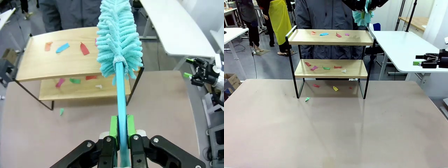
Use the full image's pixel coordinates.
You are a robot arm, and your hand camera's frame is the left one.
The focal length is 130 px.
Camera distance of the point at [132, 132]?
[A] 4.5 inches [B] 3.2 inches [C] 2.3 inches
[A]

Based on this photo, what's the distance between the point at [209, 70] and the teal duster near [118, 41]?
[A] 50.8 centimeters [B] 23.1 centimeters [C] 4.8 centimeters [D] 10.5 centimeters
[A]

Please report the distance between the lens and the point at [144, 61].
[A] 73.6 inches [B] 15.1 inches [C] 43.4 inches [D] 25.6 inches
[A]

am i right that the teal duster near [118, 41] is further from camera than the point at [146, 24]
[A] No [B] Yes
[A]

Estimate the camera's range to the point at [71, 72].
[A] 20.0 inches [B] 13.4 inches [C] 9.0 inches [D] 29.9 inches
[B]

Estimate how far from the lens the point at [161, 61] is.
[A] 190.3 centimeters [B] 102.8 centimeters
[A]

